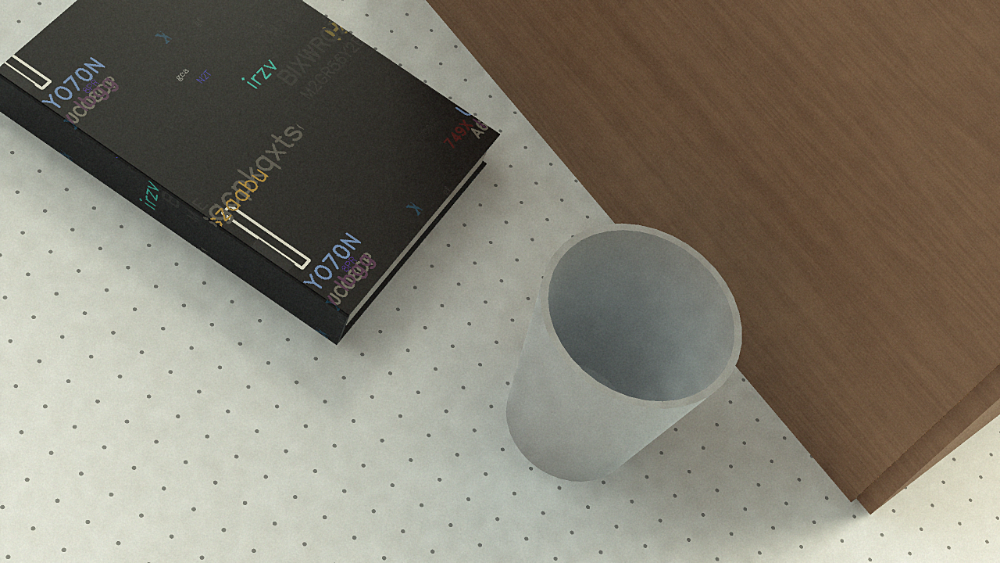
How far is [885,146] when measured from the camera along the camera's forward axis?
0.612 meters

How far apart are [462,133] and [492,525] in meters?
0.174

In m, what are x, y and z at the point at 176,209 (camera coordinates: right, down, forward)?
(-0.131, -0.029, 0.683)

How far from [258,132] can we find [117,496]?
165 millimetres

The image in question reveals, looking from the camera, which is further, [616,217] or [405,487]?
[616,217]

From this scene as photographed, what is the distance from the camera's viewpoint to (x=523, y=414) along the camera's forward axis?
666 mm

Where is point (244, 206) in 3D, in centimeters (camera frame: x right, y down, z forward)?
(-10.3, -3.0, 68.3)

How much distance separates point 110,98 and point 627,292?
0.226 m

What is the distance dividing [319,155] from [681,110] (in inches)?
5.97

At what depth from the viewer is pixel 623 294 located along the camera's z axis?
67.5 centimetres

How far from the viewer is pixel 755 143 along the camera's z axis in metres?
0.665

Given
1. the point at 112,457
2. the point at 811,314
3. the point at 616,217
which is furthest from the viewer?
the point at 616,217

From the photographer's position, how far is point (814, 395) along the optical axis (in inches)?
27.72

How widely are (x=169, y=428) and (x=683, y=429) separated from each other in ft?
0.702

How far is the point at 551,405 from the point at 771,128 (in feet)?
0.450

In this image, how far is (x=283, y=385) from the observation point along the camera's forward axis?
2.206 ft

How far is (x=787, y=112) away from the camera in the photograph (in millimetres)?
643

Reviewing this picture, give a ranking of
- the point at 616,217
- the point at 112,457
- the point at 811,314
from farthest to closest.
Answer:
the point at 616,217
the point at 811,314
the point at 112,457

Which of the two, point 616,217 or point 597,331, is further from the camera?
point 616,217

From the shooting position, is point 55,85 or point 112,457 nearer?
point 112,457

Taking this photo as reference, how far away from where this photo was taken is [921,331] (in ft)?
2.096

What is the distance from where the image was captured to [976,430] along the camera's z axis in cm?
73.1

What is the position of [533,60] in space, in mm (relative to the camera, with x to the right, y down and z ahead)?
(15, -98, 754)
